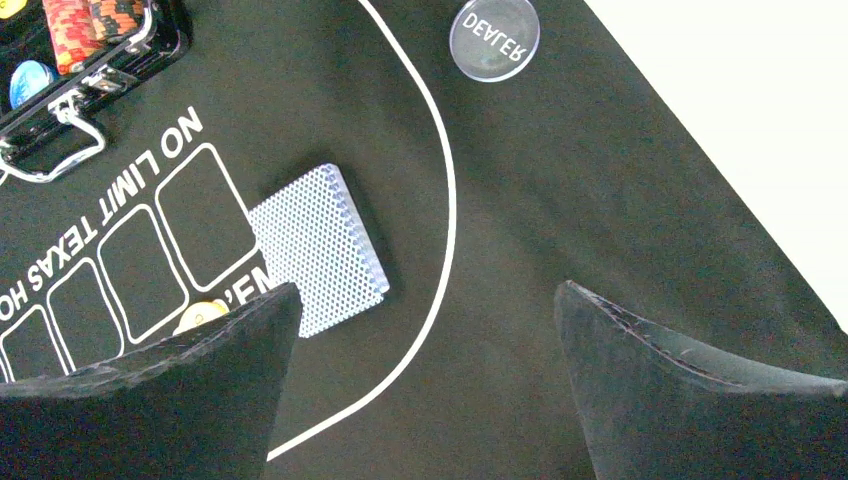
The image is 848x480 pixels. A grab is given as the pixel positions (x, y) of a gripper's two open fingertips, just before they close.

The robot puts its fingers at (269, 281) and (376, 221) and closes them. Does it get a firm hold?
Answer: Yes

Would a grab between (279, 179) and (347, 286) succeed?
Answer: No

